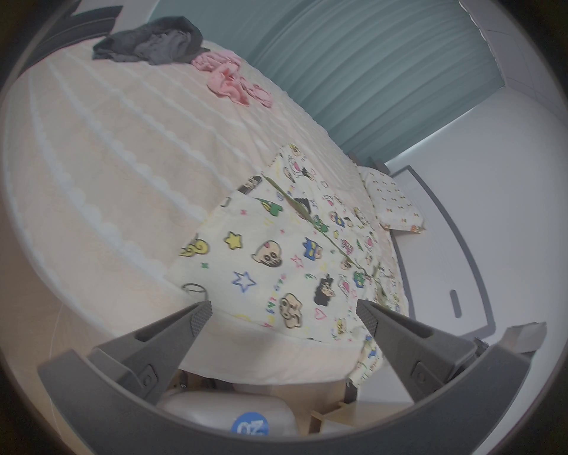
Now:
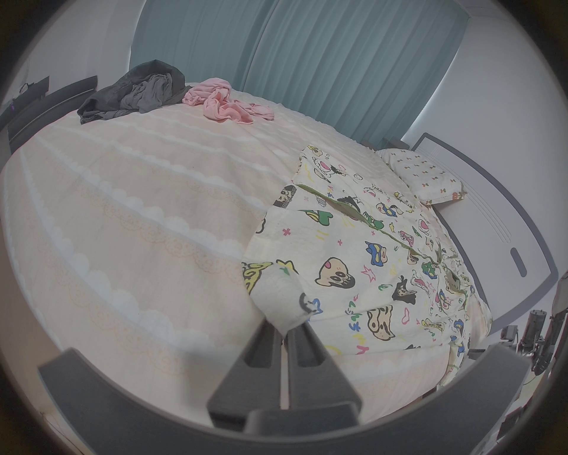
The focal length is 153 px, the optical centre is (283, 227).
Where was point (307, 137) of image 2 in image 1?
[294, 135]
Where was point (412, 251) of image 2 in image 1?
[347, 259]
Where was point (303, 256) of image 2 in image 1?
[249, 232]
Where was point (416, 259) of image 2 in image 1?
[349, 266]
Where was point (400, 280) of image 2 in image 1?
[325, 277]
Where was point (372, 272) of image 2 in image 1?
[301, 261]
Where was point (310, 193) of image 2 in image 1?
[273, 186]
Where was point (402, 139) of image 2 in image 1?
[386, 164]
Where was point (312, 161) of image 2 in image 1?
[287, 160]
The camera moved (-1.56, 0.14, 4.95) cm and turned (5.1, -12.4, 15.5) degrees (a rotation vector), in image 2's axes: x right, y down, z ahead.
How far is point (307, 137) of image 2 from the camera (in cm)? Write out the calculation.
Same point in image 1: (294, 135)
Lens distortion: too large to triangulate
Depth by eye ≈ 45.9 cm
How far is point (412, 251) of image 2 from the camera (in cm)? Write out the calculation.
Same point in image 1: (347, 259)
Lens distortion: too large to triangulate
Depth by eye ≈ 24.7 cm
